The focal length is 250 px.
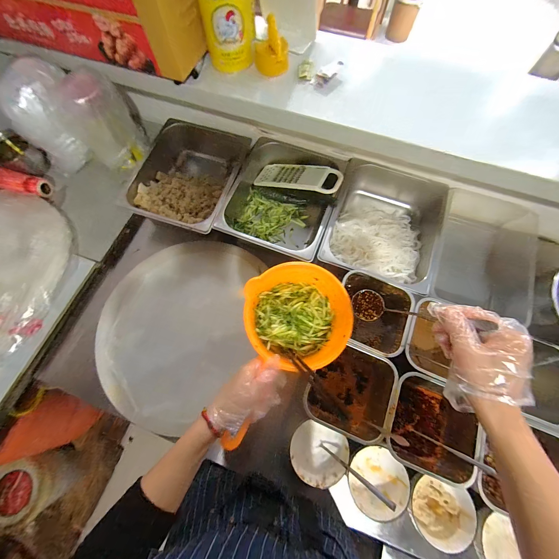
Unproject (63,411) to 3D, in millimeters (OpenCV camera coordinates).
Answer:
(-844, 515, 973)

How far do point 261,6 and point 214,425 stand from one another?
891mm

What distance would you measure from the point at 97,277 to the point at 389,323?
0.768 m

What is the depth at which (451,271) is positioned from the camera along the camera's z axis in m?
0.724

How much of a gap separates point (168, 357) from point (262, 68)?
0.719 metres

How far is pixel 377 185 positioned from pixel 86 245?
0.830 m

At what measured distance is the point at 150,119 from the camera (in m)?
0.836

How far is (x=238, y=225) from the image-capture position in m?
0.697

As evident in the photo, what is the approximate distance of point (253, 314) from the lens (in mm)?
464

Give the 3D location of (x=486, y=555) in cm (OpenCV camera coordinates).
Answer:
(35.7, 47.6, 42.9)

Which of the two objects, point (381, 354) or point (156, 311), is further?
point (156, 311)

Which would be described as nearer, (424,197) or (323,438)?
(323,438)

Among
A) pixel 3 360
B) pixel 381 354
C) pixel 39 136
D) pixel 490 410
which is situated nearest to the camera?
pixel 490 410

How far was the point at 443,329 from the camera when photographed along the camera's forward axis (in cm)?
29.2

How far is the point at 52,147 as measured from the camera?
663 millimetres

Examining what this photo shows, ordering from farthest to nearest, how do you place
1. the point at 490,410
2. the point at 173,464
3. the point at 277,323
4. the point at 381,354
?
1. the point at 381,354
2. the point at 277,323
3. the point at 173,464
4. the point at 490,410

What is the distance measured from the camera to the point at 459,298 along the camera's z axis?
693 millimetres

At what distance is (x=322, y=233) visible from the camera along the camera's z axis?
0.608 metres

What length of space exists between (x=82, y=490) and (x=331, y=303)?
1612mm

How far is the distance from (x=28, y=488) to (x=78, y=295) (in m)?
0.998

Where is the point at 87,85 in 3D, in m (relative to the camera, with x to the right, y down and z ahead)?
(-0.442, -0.446, 0.572)

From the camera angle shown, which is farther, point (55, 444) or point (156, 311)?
point (55, 444)

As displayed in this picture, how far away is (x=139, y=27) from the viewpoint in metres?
0.478
